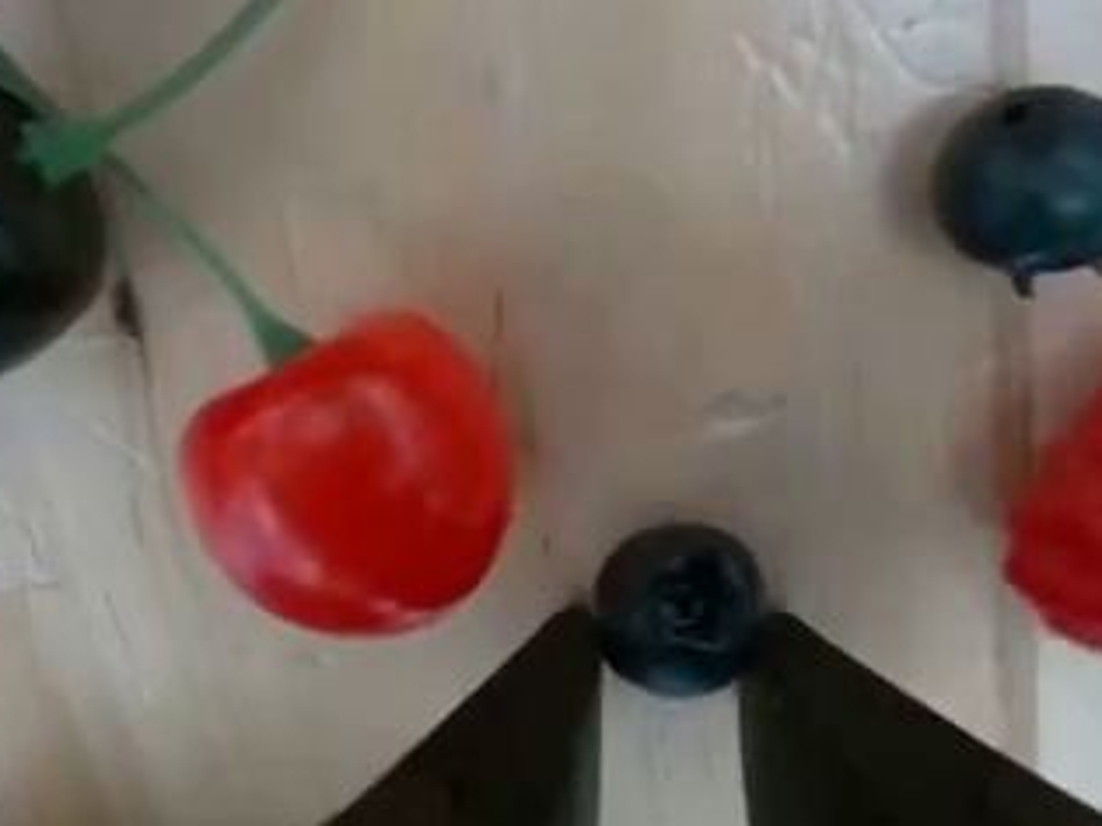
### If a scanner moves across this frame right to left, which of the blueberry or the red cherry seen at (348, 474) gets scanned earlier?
the blueberry

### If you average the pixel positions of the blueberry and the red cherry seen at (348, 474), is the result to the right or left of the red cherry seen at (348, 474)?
right

